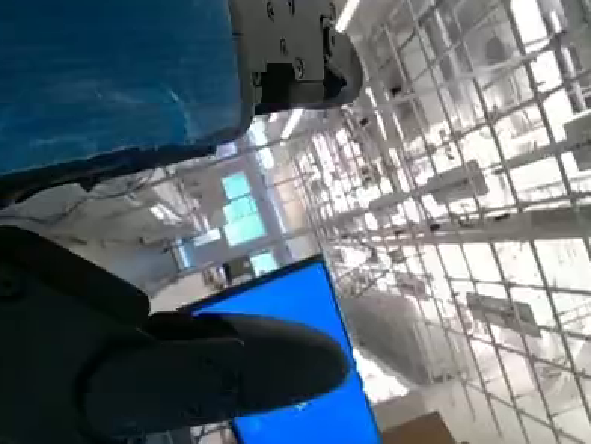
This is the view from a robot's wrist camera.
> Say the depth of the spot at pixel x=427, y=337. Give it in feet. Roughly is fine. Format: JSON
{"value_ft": 20}
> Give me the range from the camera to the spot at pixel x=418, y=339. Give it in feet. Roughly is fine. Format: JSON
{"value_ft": 21}
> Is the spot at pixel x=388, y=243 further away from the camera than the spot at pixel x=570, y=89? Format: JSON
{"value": true}
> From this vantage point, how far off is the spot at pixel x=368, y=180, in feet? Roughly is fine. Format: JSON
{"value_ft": 21}
